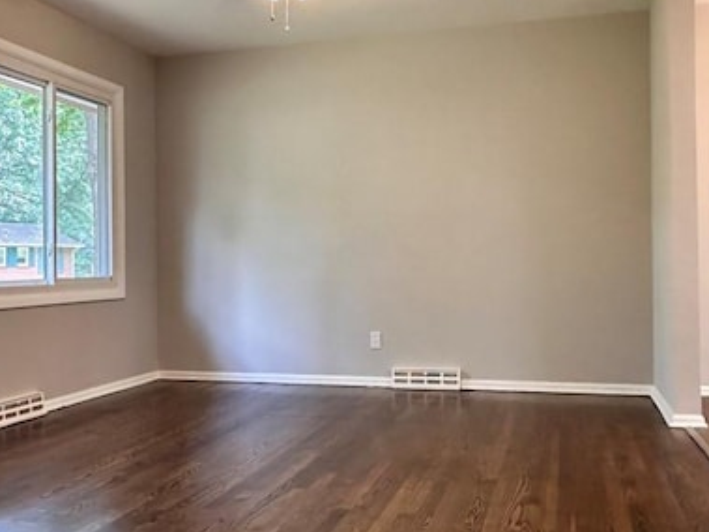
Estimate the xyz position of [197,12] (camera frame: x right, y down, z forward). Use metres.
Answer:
(-1.01, -1.62, 4.62)

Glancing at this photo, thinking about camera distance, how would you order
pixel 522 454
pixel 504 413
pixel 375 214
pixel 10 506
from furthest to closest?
pixel 375 214
pixel 504 413
pixel 522 454
pixel 10 506

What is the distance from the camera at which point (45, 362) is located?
4473 mm

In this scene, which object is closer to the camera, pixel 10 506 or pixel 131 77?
pixel 10 506

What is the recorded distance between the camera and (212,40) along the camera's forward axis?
5.28 meters

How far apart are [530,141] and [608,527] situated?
3.08 meters

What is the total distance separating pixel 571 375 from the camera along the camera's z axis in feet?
16.3

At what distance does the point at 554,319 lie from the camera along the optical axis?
5.01 m

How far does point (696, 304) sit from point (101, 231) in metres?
3.83

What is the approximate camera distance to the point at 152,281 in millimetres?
5687

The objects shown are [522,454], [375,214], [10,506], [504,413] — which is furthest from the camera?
[375,214]

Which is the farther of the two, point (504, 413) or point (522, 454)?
point (504, 413)

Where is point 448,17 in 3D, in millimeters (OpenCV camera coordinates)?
(626, -1666, 4885)

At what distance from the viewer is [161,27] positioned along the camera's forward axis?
195 inches

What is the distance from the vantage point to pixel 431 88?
5.19 meters

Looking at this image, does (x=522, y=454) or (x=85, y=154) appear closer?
(x=522, y=454)

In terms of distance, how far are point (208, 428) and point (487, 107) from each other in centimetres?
284

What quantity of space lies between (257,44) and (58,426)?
9.82ft

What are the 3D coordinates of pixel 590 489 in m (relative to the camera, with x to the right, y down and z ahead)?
(0.91, 0.86, 2.90)

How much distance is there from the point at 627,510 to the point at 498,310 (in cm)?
249

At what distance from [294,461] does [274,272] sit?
2324 mm

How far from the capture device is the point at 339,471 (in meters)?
3.20

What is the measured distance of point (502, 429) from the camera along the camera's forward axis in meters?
3.93
